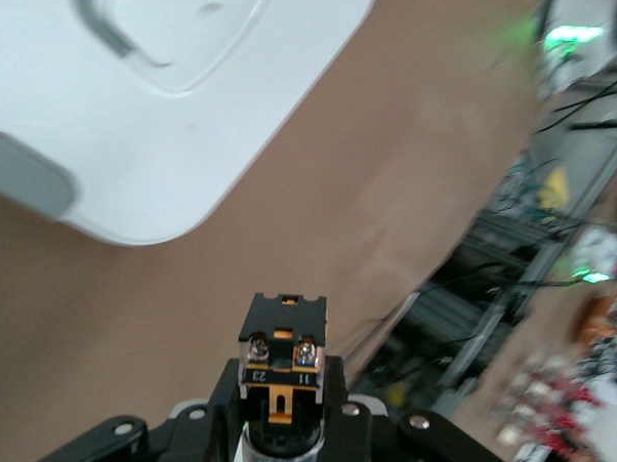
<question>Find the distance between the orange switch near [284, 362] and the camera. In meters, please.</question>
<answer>0.123 meters</answer>
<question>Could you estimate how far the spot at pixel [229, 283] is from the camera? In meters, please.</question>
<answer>0.544 meters</answer>
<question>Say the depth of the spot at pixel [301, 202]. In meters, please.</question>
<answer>0.568 meters</answer>
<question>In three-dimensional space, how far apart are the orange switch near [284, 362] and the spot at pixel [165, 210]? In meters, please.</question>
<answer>0.208 meters</answer>
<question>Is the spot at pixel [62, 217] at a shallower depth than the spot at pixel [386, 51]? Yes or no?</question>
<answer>Yes</answer>
